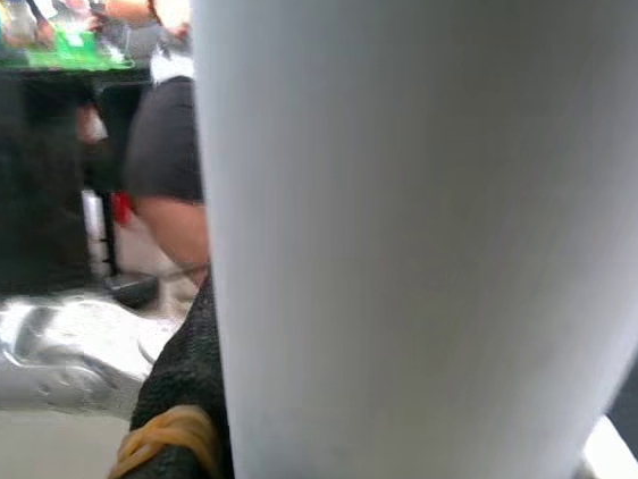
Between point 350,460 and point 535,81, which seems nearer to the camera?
point 535,81

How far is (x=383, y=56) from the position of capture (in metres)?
0.040

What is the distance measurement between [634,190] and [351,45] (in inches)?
1.23

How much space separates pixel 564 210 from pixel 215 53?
0.039 m

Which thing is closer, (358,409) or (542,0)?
(542,0)

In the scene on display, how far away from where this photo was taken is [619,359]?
2.32 inches

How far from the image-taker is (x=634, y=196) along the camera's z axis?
47 mm

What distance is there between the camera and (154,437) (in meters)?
0.068

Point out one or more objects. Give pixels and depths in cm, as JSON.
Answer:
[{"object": "leg", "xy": [416, 232], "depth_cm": 4.6}]

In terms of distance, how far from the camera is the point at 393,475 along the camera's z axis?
0.061 m

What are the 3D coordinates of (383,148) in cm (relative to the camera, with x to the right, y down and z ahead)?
(0.6, -0.9, 4.3)

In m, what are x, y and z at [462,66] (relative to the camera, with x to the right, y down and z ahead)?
(0.012, -0.015, 0.040)

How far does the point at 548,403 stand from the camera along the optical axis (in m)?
0.058

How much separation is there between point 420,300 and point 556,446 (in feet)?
0.112

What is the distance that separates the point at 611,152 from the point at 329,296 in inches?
1.21

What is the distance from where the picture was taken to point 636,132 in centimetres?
4.4

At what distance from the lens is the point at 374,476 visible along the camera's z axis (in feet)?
0.203
